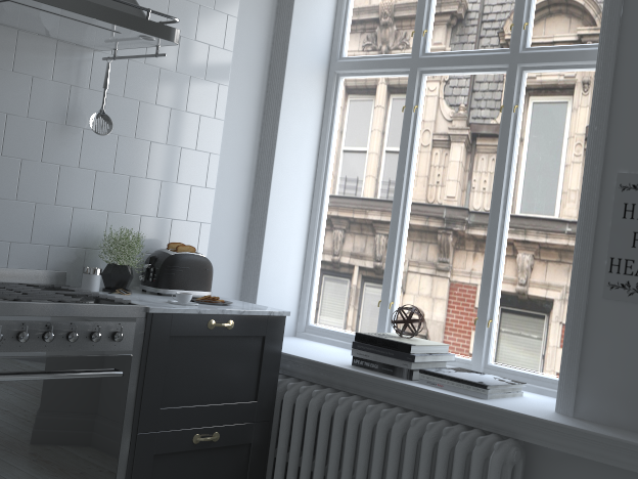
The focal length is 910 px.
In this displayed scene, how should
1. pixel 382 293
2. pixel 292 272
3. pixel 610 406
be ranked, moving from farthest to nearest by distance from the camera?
pixel 292 272, pixel 382 293, pixel 610 406

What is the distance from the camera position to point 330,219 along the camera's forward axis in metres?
4.71

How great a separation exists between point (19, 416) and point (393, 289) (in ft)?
6.03

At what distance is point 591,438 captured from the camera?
3.04 metres

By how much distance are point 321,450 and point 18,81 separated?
1923 millimetres

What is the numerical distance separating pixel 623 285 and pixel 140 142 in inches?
85.5

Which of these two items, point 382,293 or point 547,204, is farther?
point 382,293

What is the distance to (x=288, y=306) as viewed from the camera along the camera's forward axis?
470 centimetres

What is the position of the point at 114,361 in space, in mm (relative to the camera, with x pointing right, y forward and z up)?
(-743, 3385, -444)

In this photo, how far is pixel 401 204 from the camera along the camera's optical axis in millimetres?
4334

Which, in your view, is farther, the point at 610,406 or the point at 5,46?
the point at 5,46

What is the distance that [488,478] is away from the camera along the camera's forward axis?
10.5 feet

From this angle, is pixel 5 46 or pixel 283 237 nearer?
pixel 5 46

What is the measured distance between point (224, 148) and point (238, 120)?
16cm

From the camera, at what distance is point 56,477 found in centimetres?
327

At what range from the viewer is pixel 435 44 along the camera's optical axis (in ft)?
14.1

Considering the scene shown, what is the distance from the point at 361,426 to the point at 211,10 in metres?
2.04

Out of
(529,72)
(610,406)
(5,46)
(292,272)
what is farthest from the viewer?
(292,272)

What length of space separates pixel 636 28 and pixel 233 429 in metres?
2.25

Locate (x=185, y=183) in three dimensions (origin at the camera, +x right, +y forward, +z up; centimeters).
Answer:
(-62, 428, 26)

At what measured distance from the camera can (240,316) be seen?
3.78 meters

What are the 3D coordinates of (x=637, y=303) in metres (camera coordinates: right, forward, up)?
(1.12, 3.12, -0.23)

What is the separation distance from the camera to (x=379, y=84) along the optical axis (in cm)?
454
